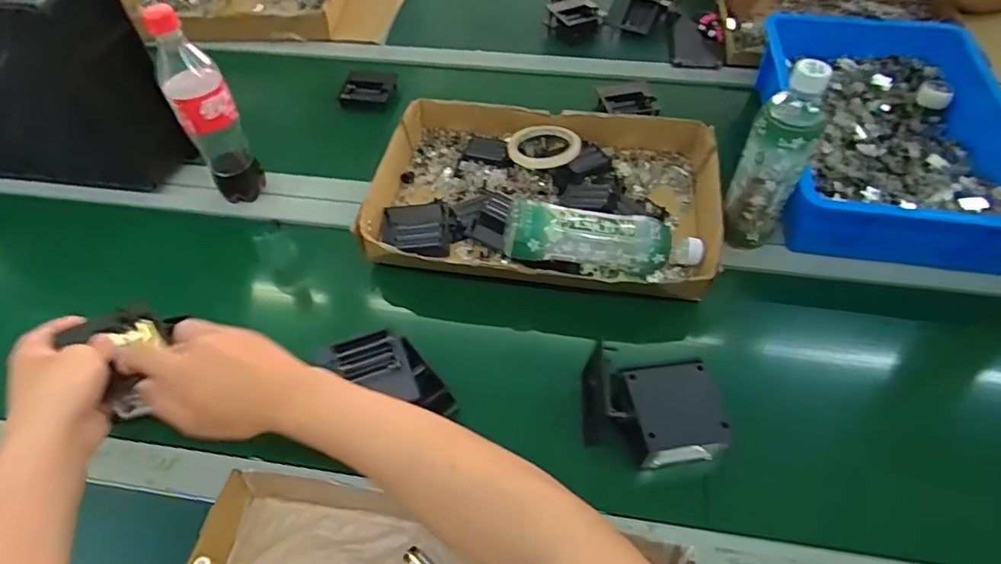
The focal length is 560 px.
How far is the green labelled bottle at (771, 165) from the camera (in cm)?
59.3
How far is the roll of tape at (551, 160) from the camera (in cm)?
75.1
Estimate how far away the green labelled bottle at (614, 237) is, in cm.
63.1
